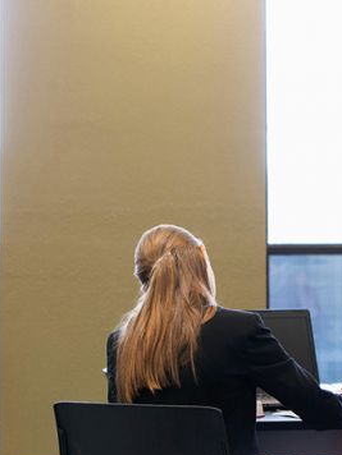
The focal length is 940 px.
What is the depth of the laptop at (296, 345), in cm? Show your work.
Endpoints: (275, 309), (281, 408)
Real size ≈ 35.1 cm
Apparent size = sqrt((281 - 275)^2 + (408 - 309)^2) = 99 px
Depth = focal length * real size / apparent size = 940 * 35.1 / 99 = 333.3 cm
